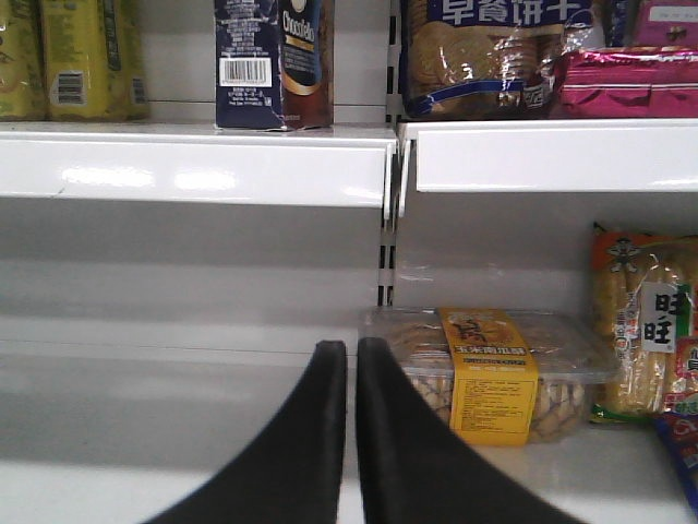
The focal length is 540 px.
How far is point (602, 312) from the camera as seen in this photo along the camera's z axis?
0.56 meters

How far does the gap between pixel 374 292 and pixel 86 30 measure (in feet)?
1.26

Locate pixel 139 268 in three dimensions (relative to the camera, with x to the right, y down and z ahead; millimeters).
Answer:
(-247, 29, 646)

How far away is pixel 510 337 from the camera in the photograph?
524 mm

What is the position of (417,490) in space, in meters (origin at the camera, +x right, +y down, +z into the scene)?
(0.008, 0.029, 0.065)

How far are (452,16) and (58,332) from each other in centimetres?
58.3

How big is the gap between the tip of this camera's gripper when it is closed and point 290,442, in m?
0.04

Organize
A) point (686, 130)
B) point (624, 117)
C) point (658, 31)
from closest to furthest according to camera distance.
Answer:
point (686, 130) → point (624, 117) → point (658, 31)

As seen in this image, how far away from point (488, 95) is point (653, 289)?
0.875ft

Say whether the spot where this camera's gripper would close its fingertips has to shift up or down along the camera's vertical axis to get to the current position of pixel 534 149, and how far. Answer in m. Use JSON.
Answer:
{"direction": "up", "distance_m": 0.071}

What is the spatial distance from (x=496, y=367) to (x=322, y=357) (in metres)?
0.39

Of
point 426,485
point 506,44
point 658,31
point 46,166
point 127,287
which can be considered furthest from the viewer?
point 127,287

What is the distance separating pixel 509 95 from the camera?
1.523 feet

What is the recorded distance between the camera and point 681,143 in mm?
232

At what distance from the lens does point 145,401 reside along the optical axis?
585 mm

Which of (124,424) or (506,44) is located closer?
(506,44)

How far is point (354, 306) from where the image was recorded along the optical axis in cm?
63.3

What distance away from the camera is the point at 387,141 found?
0.838ft

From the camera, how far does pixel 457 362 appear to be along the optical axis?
1.547 ft

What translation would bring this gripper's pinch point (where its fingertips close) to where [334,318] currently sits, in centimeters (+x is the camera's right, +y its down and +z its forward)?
(-1.6, 5.8, 51.8)

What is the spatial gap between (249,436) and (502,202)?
357 mm

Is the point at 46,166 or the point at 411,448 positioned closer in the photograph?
the point at 411,448

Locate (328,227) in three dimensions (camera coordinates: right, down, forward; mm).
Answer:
(-21, -18, 614)

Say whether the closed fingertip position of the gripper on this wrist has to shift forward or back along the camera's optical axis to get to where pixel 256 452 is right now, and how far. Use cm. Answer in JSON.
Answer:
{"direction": "back", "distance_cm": 4.6}

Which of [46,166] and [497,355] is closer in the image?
[46,166]

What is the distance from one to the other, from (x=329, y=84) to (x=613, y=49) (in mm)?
200

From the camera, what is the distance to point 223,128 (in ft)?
1.05
